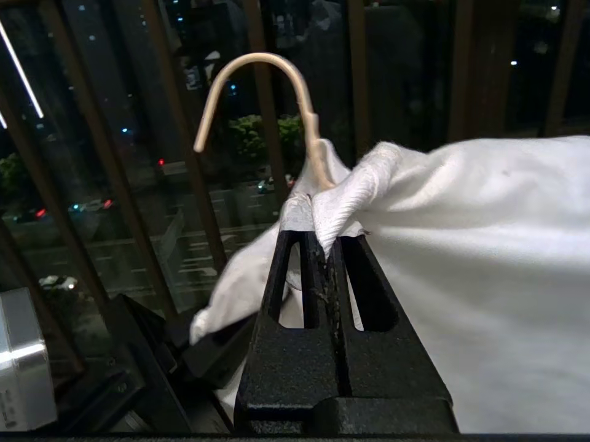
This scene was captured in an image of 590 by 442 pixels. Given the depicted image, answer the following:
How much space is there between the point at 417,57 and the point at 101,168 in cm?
52.8

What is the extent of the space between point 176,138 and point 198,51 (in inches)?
5.53

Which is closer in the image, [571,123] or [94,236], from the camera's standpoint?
[571,123]

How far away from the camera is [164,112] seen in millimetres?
608

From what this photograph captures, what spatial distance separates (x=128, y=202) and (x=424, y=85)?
52.1 centimetres

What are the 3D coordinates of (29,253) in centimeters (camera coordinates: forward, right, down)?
(79.8, -54.2, 6.6)

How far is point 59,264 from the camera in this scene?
80.3 cm

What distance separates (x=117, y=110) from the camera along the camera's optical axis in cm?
61.3

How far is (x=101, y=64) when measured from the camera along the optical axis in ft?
1.909

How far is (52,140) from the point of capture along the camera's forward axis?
0.653 m

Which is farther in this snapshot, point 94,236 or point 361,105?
point 94,236

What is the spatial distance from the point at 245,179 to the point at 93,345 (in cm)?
59.7

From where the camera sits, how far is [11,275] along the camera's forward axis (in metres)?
0.825

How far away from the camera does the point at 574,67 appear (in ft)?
1.658

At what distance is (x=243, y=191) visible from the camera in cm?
67.5

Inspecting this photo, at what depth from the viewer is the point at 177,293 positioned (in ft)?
2.693

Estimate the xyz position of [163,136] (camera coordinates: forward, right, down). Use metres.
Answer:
(0.630, -0.210, -0.135)

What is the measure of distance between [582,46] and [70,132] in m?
0.738

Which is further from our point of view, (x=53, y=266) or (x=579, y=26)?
(x=53, y=266)

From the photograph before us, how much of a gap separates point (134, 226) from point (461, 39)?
60.3 cm

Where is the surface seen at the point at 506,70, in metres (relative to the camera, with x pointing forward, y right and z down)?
(0.506, 0.265, -0.190)
